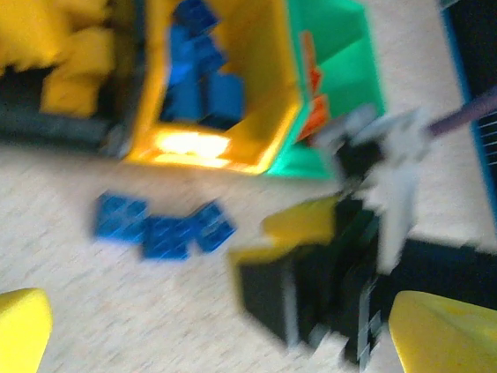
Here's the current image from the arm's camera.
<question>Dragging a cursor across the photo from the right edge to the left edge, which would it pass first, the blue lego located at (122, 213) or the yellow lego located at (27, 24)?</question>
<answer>the blue lego</answer>
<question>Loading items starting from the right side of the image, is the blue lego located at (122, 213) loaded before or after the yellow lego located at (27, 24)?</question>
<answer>before</answer>
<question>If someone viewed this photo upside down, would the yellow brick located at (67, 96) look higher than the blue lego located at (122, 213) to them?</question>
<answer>no</answer>
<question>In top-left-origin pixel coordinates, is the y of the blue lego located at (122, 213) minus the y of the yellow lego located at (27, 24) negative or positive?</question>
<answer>positive</answer>
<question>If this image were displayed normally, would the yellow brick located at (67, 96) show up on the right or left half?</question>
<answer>left</answer>
